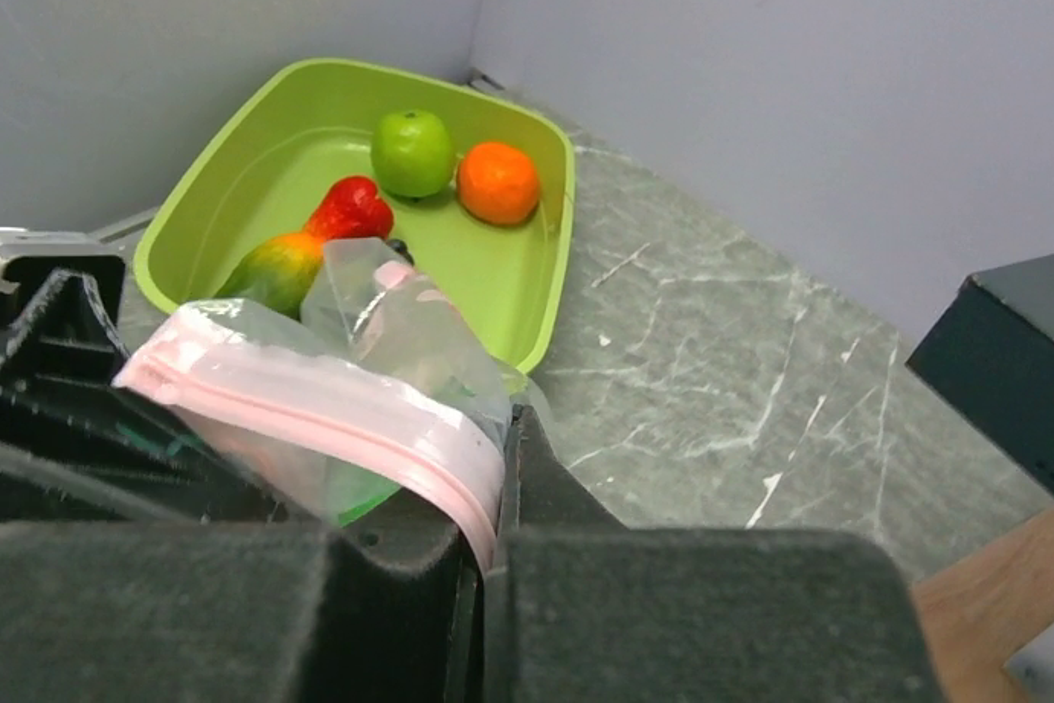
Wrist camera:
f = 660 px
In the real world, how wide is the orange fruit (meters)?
0.077

